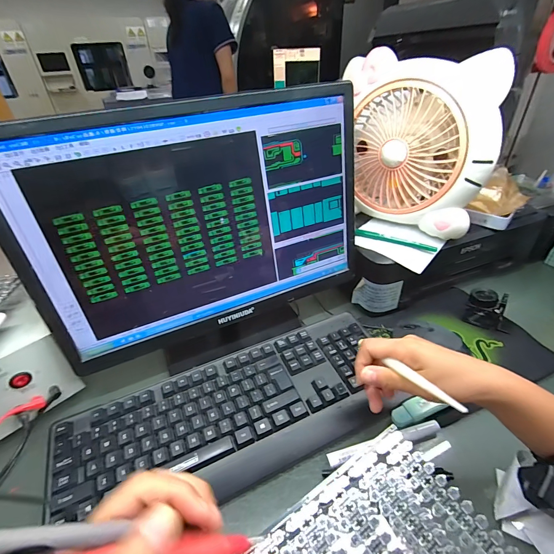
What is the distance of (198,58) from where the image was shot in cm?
160.4

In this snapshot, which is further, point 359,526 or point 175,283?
point 175,283

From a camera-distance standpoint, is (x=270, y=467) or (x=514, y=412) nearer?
(x=514, y=412)

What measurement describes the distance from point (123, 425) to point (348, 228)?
410 mm

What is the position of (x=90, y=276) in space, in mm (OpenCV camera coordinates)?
(-221, 0, 368)

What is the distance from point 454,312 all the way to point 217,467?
1.500 ft

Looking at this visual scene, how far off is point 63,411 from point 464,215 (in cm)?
64.6

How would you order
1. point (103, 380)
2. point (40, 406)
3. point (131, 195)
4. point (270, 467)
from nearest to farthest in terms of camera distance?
point (270, 467)
point (40, 406)
point (103, 380)
point (131, 195)

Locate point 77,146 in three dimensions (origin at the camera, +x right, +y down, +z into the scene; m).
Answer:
(-0.203, -0.133, 0.316)

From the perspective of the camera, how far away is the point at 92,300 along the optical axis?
1.236 ft

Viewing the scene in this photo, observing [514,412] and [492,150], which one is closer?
[514,412]

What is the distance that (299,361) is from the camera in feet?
1.431

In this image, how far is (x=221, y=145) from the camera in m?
0.847

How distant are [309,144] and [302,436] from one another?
40.7 centimetres

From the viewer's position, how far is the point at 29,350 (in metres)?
0.384

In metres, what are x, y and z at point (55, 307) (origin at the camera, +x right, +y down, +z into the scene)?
(-0.259, 0.036, 0.363)

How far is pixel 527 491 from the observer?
266 mm

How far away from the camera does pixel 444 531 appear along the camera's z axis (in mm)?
227

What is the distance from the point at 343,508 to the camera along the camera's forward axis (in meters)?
0.241

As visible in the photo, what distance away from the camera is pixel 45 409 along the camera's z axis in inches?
16.11

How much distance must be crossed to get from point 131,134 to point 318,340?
35.5 centimetres

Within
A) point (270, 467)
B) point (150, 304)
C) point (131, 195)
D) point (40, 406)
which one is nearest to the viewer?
point (270, 467)

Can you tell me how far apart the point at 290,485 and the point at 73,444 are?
252 millimetres
